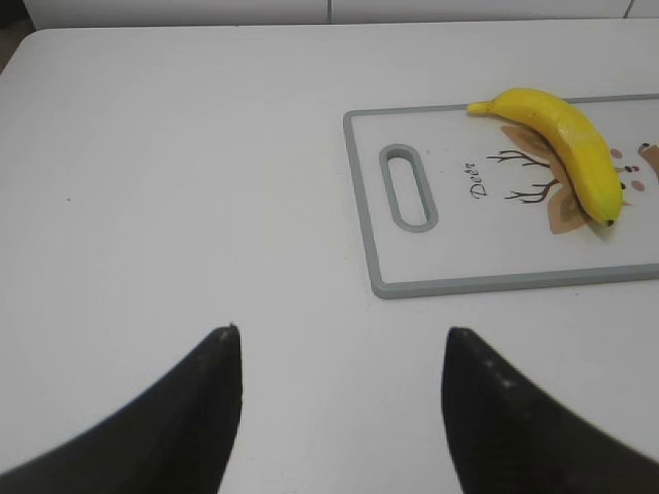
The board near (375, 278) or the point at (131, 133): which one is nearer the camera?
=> the board near (375, 278)
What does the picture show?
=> A yellow banana lies on a white cutting board with a grey rim and a deer design, on a white surface, with two dark gripper fingers at the bottom edge.
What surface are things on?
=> A plain white tabletop
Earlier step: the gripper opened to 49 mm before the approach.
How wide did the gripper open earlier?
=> 49 mm
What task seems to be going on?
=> Probably picking up or placing a banana
